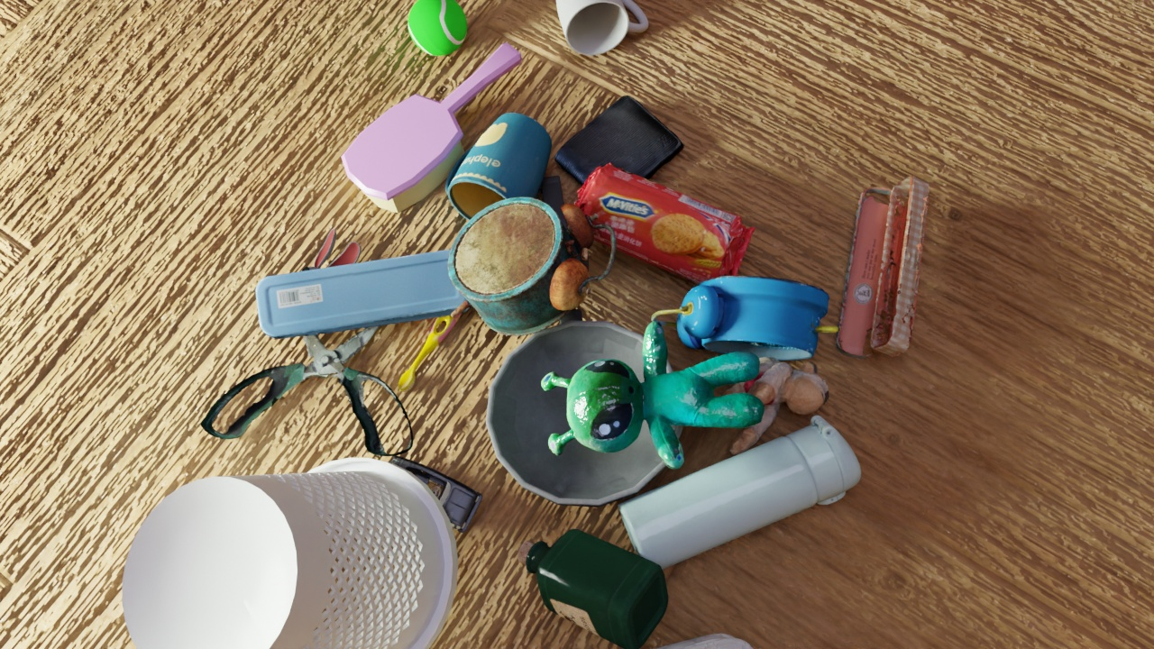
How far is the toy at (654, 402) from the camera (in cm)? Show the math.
Edge pixels: (553, 452), (750, 352)
Physical span: about 18.9 cm
Apparent span = sqrt((750 - 553)^2 + (452 - 352)^2) = 221 px
Focal length: about 830 px
Depth = focal length * physical span / apparent span = 830 * 18.9 / 221 = 71.0 cm
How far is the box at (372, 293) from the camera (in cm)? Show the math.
Edge pixels: (257, 311), (451, 282)
Physical span: about 19.3 cm
Apparent span = sqrt((451 - 257)^2 + (311 - 282)^2) = 196 px
Depth = focal length * physical span / apparent span = 830 * 19.3 / 196 = 81.7 cm
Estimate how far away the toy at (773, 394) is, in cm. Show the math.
Edge pixels: (730, 449), (828, 396)
Physical span: about 10.2 cm
Apparent span = sqrt((828 - 730)^2 + (449 - 396)^2) = 111 px
Depth = focal length * physical span / apparent span = 830 * 10.2 / 111 = 76.3 cm
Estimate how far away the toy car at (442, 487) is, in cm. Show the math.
Edge pixels: (394, 456), (466, 530)
Physical span: about 9.4 cm
Apparent span = sqrt((466 - 394)^2 + (530 - 456)^2) = 103 px
Depth = focal length * physical span / apparent span = 830 * 9.4 / 103 = 75.7 cm
